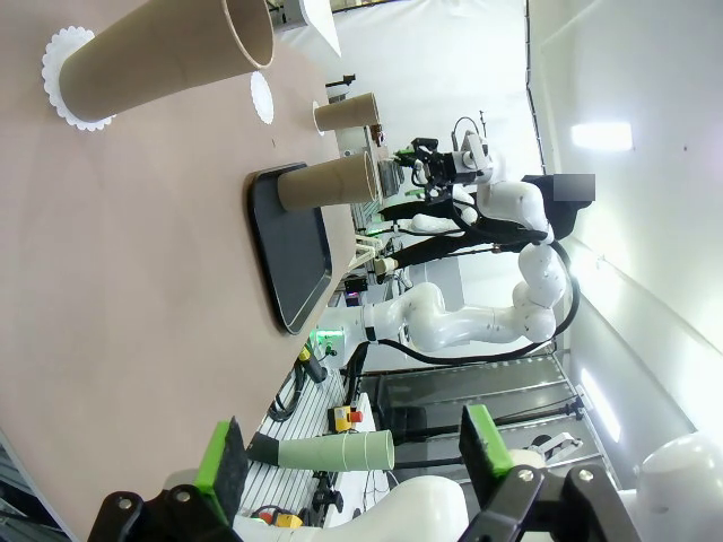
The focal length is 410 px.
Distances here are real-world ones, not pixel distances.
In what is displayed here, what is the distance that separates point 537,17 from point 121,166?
329.3cm

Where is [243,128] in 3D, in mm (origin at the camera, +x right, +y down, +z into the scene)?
(-170, -234, 587)

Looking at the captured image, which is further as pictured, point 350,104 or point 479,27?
point 479,27

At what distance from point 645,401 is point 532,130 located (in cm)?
217.4

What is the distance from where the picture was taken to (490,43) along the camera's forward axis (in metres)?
2.568

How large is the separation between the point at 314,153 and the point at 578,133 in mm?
2510

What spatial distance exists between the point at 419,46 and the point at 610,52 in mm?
1344

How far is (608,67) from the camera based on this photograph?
199.7 centimetres

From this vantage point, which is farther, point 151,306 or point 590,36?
point 590,36

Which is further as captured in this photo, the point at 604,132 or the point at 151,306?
the point at 604,132

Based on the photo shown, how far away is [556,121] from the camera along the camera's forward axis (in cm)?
289.2

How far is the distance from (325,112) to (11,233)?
894 millimetres

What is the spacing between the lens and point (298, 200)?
662mm

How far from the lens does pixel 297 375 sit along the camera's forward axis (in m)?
1.025

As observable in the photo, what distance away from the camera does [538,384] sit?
3375mm

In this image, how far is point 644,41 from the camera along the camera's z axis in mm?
1572

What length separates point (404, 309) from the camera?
112.6cm

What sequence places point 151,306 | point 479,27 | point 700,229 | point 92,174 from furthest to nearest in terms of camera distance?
point 479,27
point 700,229
point 151,306
point 92,174

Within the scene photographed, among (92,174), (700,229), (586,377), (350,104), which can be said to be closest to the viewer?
(92,174)

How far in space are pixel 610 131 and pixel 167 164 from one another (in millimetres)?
2736

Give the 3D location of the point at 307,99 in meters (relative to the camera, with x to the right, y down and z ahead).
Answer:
(-0.121, -0.470, 0.998)

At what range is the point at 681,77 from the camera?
1.387m

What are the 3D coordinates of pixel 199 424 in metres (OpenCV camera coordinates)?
(-0.152, 0.141, 0.366)
